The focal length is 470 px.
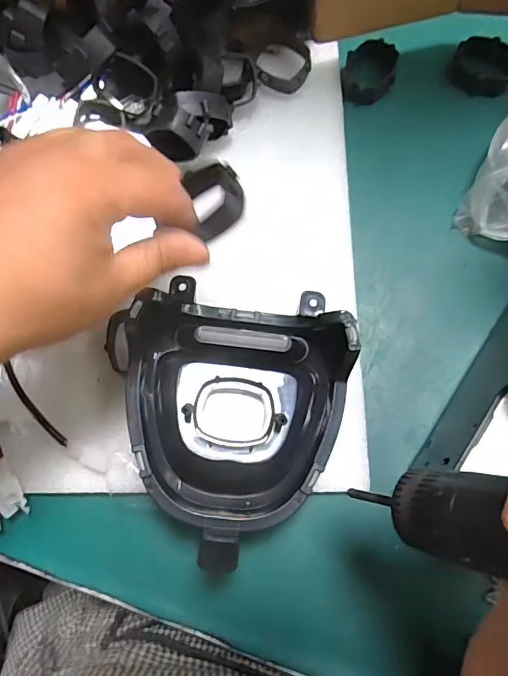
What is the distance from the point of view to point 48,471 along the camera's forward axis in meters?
0.306

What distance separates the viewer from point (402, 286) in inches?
13.54

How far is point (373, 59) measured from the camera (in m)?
0.371

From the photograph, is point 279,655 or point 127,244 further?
point 279,655

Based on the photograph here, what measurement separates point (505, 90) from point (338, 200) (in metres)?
0.171

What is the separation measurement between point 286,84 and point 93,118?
14.9 cm

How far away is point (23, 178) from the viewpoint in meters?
0.177

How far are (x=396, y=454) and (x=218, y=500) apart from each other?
0.123m

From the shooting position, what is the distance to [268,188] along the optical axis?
0.361 metres

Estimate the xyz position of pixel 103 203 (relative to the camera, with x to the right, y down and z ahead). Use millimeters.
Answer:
(-59, -52, 181)

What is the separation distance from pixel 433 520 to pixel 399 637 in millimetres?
163

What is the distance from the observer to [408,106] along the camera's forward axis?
1.251ft

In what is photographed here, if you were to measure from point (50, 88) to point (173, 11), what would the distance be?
110 millimetres

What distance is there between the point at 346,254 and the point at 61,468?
0.246 metres

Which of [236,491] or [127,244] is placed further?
[236,491]

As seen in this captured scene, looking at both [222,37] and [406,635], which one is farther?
[222,37]

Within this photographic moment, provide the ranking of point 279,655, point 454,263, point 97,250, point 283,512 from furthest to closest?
point 454,263
point 279,655
point 283,512
point 97,250

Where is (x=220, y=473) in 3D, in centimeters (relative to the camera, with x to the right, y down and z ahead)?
(-2.1, 8.3, 28.6)

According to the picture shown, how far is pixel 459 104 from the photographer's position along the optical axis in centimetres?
38.0

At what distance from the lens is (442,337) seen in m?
0.330

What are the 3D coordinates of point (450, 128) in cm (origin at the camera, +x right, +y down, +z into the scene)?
(15.8, -16.9, 37.4)

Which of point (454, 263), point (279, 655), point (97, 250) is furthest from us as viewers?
point (454, 263)

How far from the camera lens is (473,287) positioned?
1.111ft
